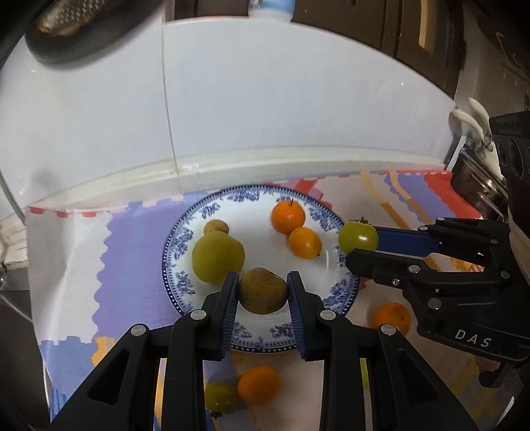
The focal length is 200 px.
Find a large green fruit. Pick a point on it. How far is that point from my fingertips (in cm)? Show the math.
Where the fingertips would meet: at (262, 278), depth ~ 13.1 cm
Large green fruit: at (217, 256), depth ~ 16.9 cm
Forward = object depth - fingertip depth = 16.9 - 13.1 = 3.8 cm
Right of the fingertips ~ -3.8 cm
Down from the fingertips ~ -0.8 cm
Total distance = sqrt(forward**2 + right**2 + down**2) = sqrt(3.8**2 + (-3.8)**2 + (-0.8)**2) = 5.4 cm
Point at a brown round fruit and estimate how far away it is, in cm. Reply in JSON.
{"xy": [262, 291], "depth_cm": 9.9}
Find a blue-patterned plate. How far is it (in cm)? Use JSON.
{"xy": [185, 232], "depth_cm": 22.7}
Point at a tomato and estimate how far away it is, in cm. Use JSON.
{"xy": [358, 237], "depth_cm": 12.3}
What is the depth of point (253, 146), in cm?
27.3
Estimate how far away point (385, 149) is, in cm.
33.9
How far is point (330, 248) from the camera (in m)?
0.228
